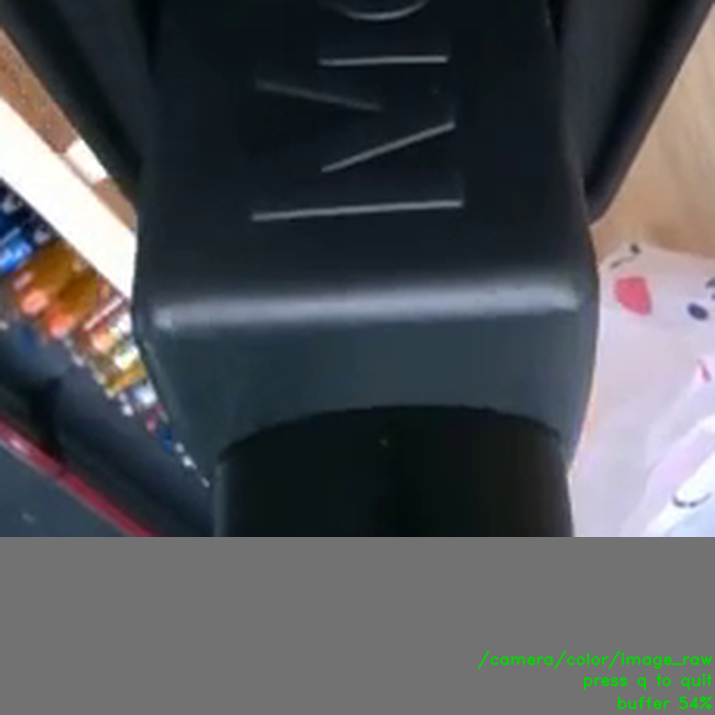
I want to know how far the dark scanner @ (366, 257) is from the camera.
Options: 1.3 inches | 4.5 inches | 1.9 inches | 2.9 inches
2.9 inches
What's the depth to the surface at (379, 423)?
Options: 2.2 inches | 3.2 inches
3.2 inches
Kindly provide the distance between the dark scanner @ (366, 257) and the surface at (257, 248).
0.3 inches
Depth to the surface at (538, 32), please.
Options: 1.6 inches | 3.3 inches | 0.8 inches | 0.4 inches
3.3 inches
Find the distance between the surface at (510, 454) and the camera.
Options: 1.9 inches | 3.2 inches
3.2 inches
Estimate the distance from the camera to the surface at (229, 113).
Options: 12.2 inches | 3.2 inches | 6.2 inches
3.2 inches
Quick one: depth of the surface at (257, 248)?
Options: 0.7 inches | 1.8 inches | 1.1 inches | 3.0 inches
3.0 inches
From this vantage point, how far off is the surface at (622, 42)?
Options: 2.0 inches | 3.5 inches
3.5 inches
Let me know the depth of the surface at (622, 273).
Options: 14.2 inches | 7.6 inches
14.2 inches
